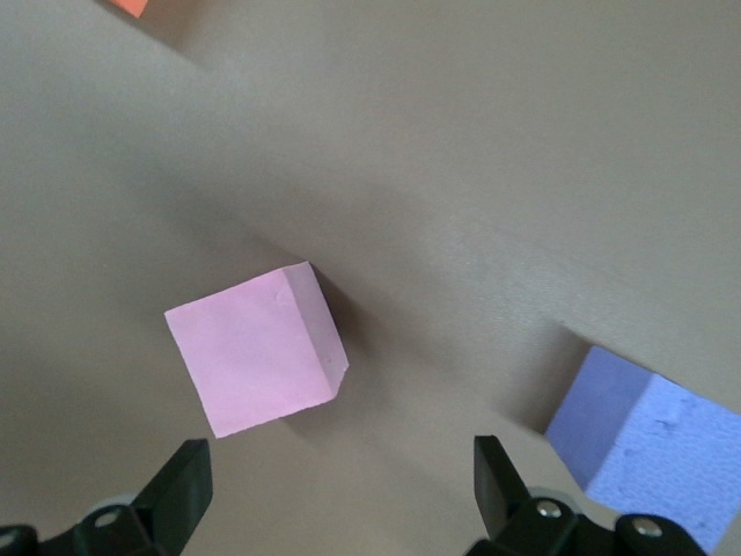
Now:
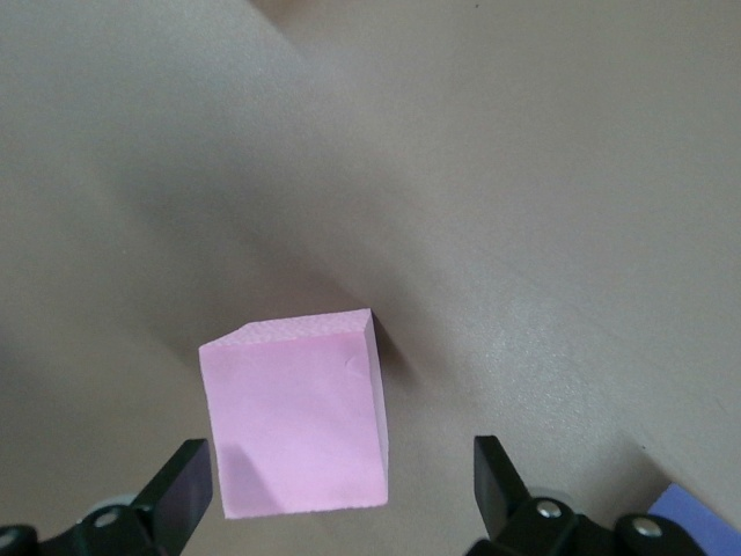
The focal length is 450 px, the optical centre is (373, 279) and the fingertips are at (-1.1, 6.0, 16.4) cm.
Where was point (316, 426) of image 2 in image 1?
[265, 351]
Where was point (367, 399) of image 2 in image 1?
[298, 320]
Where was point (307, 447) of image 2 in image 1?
[262, 368]
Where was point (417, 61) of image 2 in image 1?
[297, 49]
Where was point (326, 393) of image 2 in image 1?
[267, 323]
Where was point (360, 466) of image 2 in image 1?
[307, 373]
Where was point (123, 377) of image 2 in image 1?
[128, 365]
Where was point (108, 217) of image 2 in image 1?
[84, 239]
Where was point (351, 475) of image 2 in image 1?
[301, 382]
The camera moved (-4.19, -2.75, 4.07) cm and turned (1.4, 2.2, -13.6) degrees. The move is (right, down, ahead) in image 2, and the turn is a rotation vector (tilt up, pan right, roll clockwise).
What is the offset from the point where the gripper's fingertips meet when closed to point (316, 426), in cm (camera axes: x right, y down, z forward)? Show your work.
Match in image 1: (265, 351)
Lens distortion: small
Without the rotation = (265, 351) rotated by (-1.4, -2.2, 13.6) degrees = (231, 333)
Parallax in y = 333 - 426 = -93 px
Pixels from centre = 333 - 279 = 54 px
Depth = (focal length * move down - pixels from centre * move ahead) / parallax = (450 * (-2.75) - 54 * 4.07) / (-93) = (-1237.5 - 219.78) / (-93) = -1457.28 / (-93) = 15.7 cm
Right of the camera = (x - centre x) * depth / focal length = (316 - 373) * 15.7 / 450 = -2.0 cm
Down from the camera = (y - centre y) * depth / focal length = (426 - 279) * 15.7 / 450 = 5.1 cm
From the fingertips = (right, down, depth) - fingertips = (-2.0, 5.1, 15.7) - (-1.1, 6.0, 16.4) = (-0.9, -0.9, -0.7) cm
If I closed now, would that point be between the fingertips? yes
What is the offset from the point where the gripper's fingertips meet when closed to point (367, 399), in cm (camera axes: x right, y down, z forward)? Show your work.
Match in image 1: (298, 320)
Lens distortion: small
Without the rotation = (298, 320) rotated by (-1.4, -2.2, 13.6) degrees = (271, 310)
Parallax in x = 271 - 367 = -96 px
Pixels from centre = 271 - 373 = -102 px
Depth = (focal length * move right - pixels from centre * move ahead) / parallax = (450 * (-4.19) - (-102) * 4.07) / (-96) = (-1885.5 - (-415.14)) / (-96) = -1470.36 / (-96) = 15.3 cm
Right of the camera = (x - centre x) * depth / focal length = (367 - 373) * 15.3 / 450 = -0.2 cm
Down from the camera = (y - centre y) * depth / focal length = (399 - 279) * 15.3 / 450 = 4.1 cm
From the fingertips = (right, down, depth) - fingertips = (-0.2, 4.1, 15.3) - (-1.1, 6.0, 16.4) = (0.9, -1.9, -1.1) cm
If I closed now, would that point be between the fingertips? no
